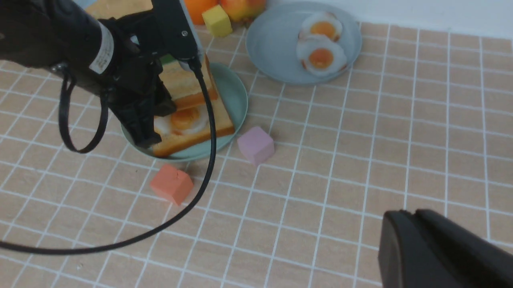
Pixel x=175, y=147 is 16 mm above the tabletop.
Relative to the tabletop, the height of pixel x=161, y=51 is 188 mm.
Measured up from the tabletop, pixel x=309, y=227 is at 0 mm.
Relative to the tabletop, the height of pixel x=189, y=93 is 62 mm.
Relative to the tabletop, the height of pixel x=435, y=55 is 0 mm.
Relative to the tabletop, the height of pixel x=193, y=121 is 30 mm.
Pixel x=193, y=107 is 43 mm above the tabletop.
